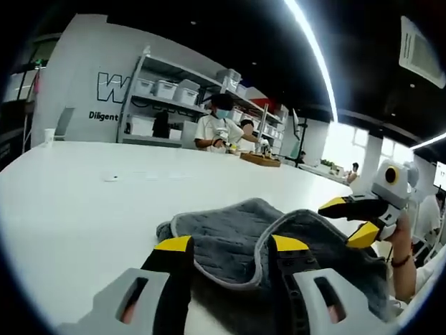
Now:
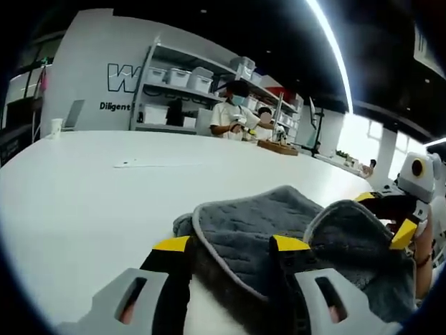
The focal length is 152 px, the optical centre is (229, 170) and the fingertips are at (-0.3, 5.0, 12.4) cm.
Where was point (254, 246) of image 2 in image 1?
[218, 247]
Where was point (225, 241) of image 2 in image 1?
[195, 243]
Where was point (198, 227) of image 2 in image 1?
[175, 231]
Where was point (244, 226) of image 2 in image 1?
[212, 232]
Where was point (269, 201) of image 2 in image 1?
[238, 212]
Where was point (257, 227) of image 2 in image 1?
[222, 233]
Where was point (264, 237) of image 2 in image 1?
[226, 240]
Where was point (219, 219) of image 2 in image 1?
[193, 226]
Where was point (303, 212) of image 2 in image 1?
[269, 221]
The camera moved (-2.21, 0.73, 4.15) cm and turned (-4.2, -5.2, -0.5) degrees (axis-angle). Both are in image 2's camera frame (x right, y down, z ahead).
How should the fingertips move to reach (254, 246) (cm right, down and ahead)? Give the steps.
Match in image 1: (218, 247)
Lens distortion: too large to triangulate
Depth by eye ≈ 13.2 cm
Right of the camera ≈ 2.4 cm
Down from the camera ≈ 7.3 cm
Offset = (right, down, depth) − fingertips = (2.4, 7.3, 13.2) − (-0.3, 5.0, 12.4) = (2.7, 2.3, 0.8) cm
Would the fingertips close on that exact spot? no
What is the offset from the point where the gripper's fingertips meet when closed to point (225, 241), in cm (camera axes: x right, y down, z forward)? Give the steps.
Match in image 1: (195, 243)
Lens distortion: too large to triangulate
Depth by eye ≈ 13.2 cm
Right of the camera ≈ -0.3 cm
Down from the camera ≈ 6.6 cm
Offset = (right, down, depth) − fingertips = (-0.3, 6.6, 13.2) − (-0.3, 5.0, 12.4) = (0.0, 1.6, 0.8) cm
Would the fingertips close on that exact spot? maybe
